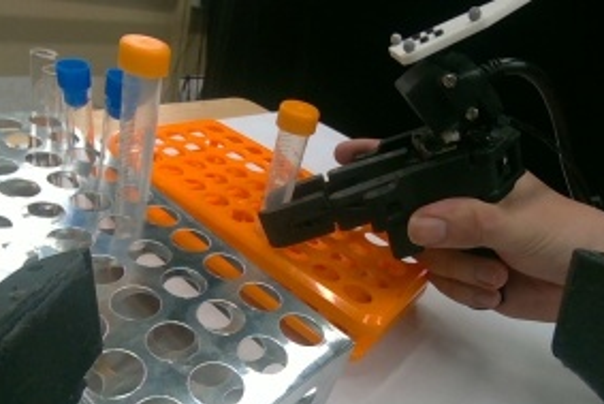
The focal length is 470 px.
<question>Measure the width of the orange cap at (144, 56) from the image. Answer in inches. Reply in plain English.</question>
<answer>It's about 0.8 in across.</answer>
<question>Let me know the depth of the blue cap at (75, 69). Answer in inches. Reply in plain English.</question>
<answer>That's 8.8 in.</answer>
